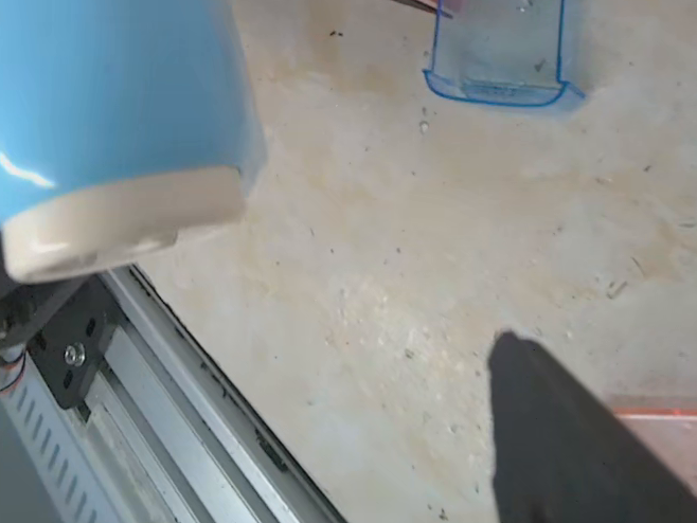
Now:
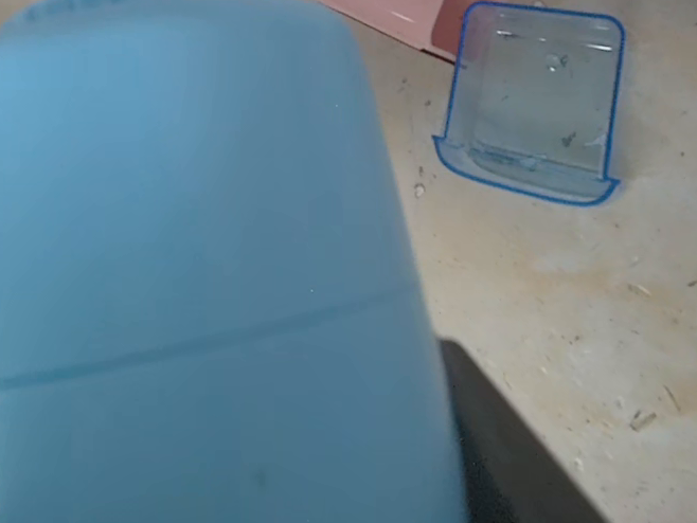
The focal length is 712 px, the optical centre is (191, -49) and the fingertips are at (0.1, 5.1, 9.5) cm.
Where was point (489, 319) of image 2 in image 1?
[488, 224]
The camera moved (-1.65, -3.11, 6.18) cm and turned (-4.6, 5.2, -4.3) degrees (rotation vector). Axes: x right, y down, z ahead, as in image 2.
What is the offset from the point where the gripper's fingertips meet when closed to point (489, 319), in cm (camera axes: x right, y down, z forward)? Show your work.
Same point in image 1: (488, 224)
Lens distortion: small
Without the rotation = (488, 224) rotated by (4.6, -5.2, 4.3) degrees = (390, 171)
Disparity in y = 171 - 319 = -148 px
Pixels from centre = 171 - (-49) = 220 px
Depth = (focal length · move down - pixels from centre · move ahead) / disparity = (712 · (-3.11) - 220 · 6.18) / (-148) = (-2214.32 - 1359.6) / (-148) = -3573.92 / (-148) = 24.1 cm
Right of the camera ≈ 10.1 cm
Down from the camera ≈ 11.6 cm
From the fingertips = (right, down, depth) - fingertips = (10.1, 11.6, 24.1) - (0.1, 5.1, 9.5) = (10.0, 6.5, 14.6) cm
Between the fingers? no
